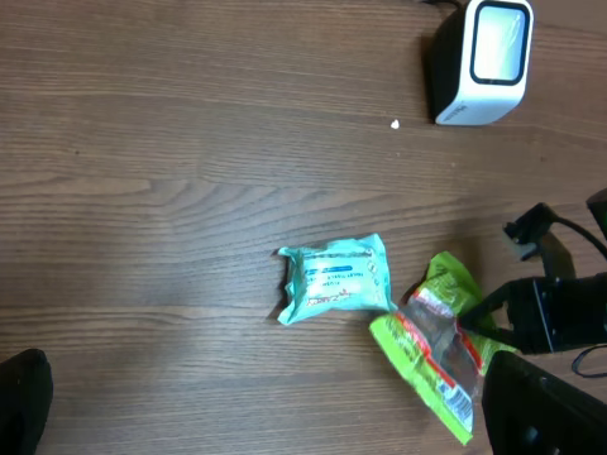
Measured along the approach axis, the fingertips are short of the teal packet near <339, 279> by 260 millimeters.
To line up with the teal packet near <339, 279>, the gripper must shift right.
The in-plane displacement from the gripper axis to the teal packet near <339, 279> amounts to 74 millimeters right and 144 millimeters down.
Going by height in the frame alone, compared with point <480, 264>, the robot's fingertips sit lower.
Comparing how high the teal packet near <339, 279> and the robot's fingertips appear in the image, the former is higher.
